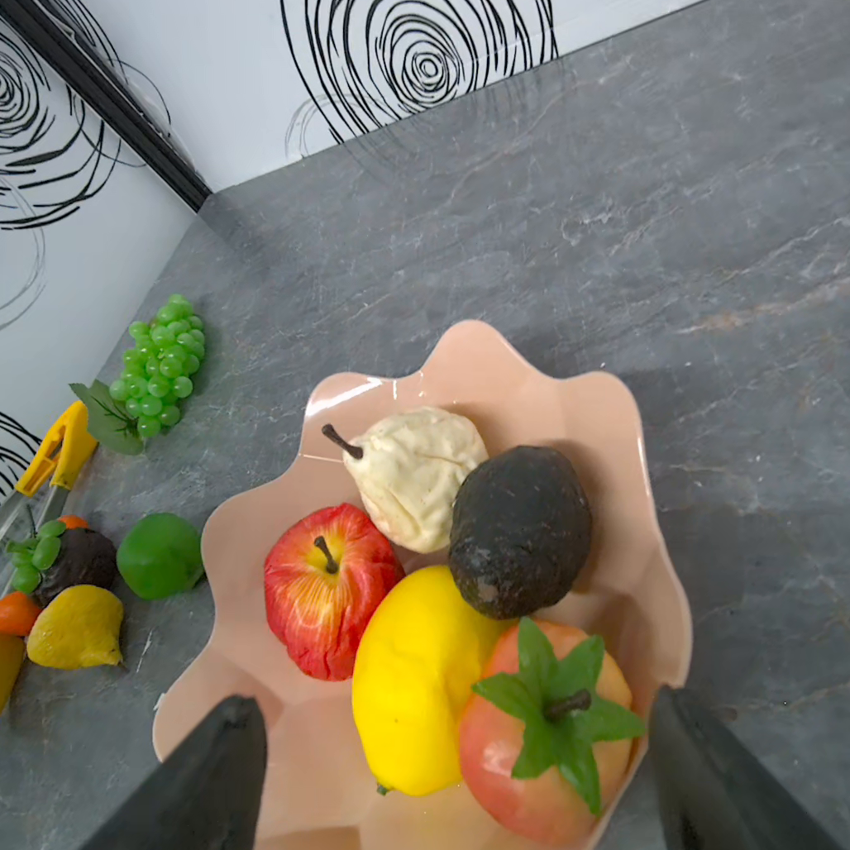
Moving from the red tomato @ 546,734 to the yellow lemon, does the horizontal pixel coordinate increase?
No.
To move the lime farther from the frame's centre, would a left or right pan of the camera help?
Right.
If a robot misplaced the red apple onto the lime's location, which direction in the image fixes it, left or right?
Right.
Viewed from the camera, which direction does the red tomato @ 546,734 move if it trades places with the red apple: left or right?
Left.
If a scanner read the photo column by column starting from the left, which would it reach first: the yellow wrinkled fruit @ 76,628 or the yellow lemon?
The yellow wrinkled fruit.
